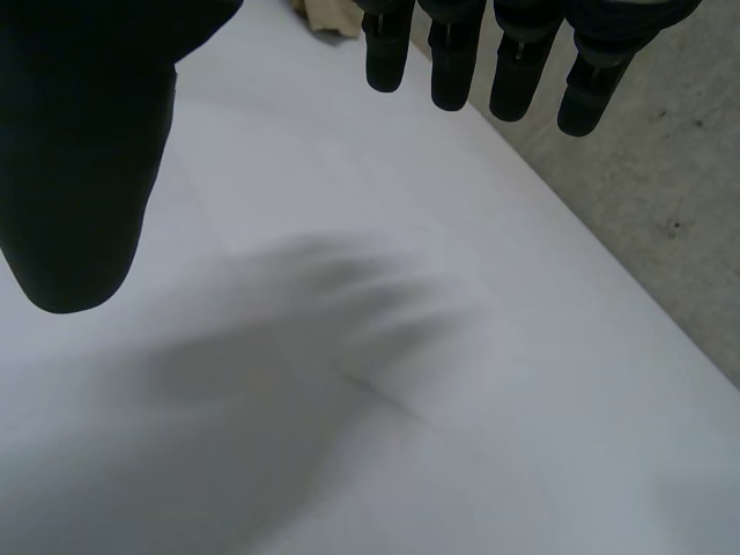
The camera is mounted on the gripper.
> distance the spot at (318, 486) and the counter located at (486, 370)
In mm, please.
Roughly 132 mm.
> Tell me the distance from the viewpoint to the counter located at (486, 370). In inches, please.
Roughly 10.2 in.
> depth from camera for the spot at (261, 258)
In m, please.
Roughly 0.218 m.
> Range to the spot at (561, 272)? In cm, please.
Roughly 43.3 cm.
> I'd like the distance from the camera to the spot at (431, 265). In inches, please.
Roughly 11.8 in.
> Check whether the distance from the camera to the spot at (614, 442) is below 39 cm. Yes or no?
Yes.
